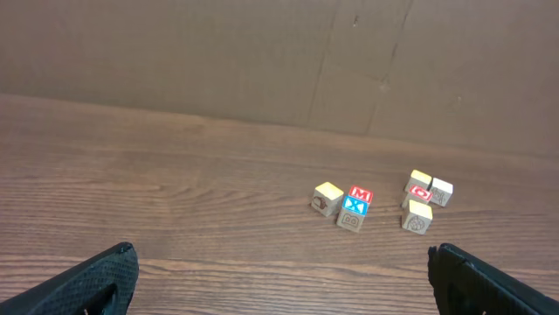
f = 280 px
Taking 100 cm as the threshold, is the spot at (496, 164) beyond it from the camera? nope
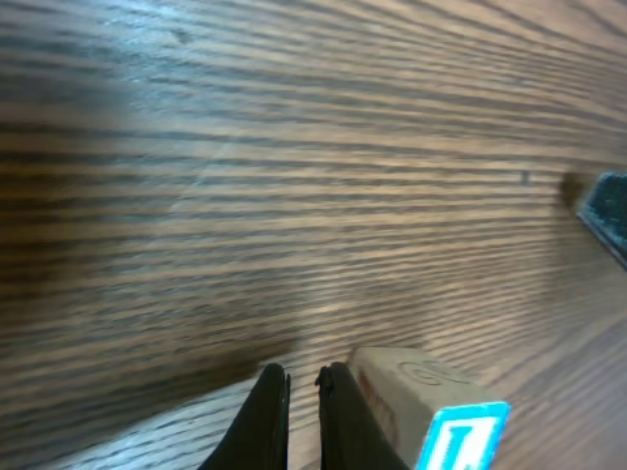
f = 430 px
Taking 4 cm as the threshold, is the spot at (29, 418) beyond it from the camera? yep
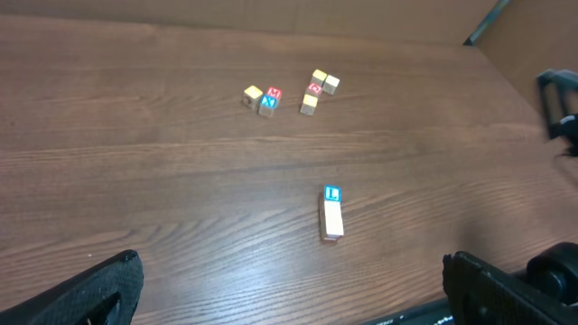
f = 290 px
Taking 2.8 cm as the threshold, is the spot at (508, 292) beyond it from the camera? yep
